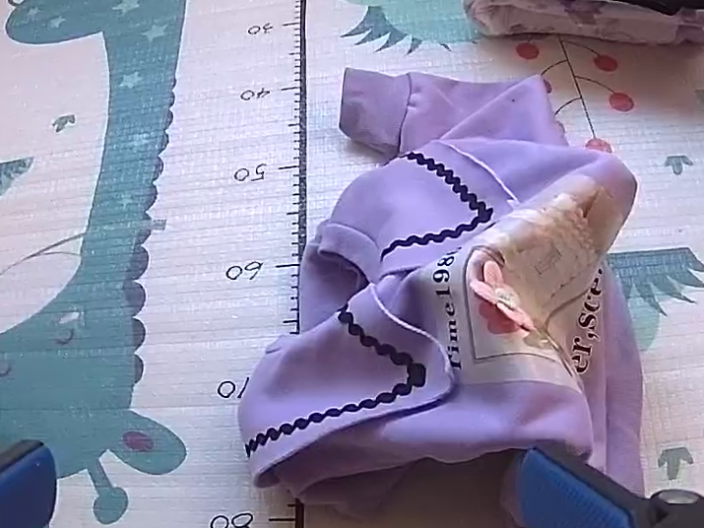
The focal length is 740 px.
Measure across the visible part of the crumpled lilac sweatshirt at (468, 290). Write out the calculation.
True size: about 24.0 cm
Edges: (297, 293), (620, 289)
Size in the image = sqrt((620 - 297)^2 + (293 - 289)^2) = 323 px
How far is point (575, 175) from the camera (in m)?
0.413
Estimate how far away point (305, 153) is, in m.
0.641
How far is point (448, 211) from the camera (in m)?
0.483
